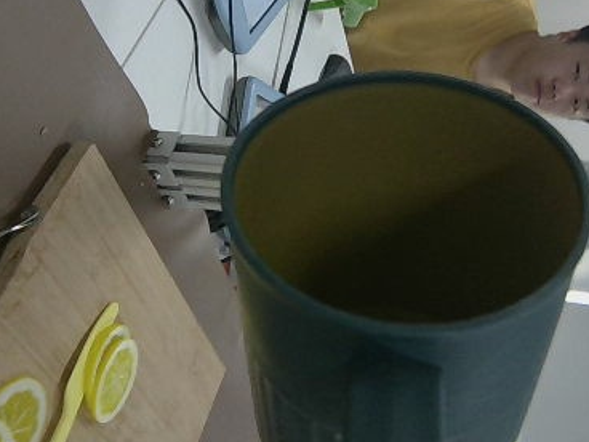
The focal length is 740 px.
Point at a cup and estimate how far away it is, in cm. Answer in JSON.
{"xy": [407, 212], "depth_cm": 19.4}
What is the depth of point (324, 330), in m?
0.126
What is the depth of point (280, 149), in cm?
17.6
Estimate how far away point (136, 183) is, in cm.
58.0
